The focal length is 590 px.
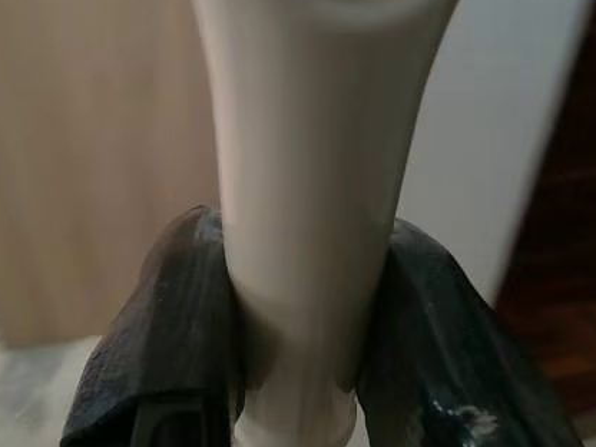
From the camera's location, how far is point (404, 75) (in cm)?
6.0

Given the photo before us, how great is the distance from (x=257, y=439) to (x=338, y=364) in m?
0.022

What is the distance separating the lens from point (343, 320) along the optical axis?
0.078 meters

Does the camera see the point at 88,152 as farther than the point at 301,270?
Yes

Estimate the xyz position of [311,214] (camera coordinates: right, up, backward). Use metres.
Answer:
(0.001, 0.001, -0.065)

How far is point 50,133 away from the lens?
2.621 feet

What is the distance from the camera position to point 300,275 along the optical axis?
69mm

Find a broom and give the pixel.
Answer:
[310,112]

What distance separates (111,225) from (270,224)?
2.920 ft

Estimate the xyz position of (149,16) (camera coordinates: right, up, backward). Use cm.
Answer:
(-20.2, 28.2, -76.5)

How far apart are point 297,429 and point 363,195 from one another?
0.045m

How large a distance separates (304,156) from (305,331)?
0.084 feet

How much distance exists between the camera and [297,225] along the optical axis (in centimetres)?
6.6

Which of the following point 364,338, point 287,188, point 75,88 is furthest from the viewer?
point 75,88

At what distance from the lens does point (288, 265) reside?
6.8 centimetres

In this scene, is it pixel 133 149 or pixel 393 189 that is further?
pixel 133 149

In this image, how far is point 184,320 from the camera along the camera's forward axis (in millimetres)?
62

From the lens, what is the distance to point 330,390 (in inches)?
3.49
